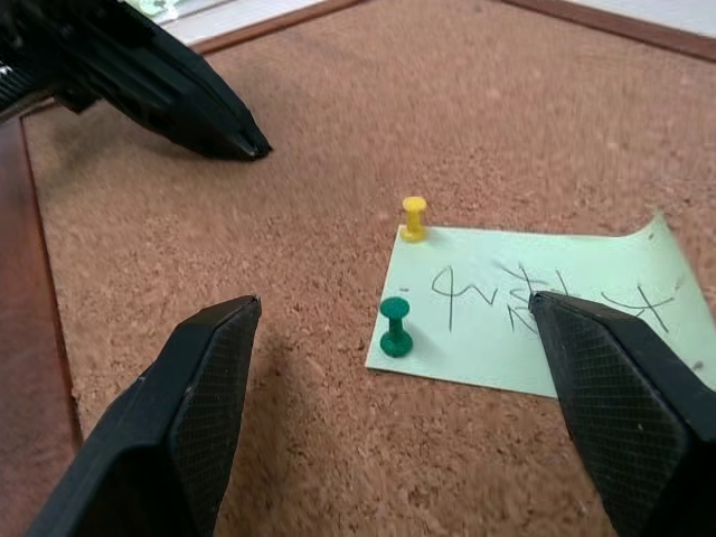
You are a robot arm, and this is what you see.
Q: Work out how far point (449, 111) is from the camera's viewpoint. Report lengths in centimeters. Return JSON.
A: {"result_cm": 18.2}
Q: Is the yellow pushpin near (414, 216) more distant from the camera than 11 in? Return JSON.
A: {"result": false}
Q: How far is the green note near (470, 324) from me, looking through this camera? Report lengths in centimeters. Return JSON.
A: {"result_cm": 11.1}
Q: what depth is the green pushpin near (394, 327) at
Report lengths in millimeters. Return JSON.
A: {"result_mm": 103}
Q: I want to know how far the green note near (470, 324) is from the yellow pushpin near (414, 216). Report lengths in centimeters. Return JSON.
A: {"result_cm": 3.6}
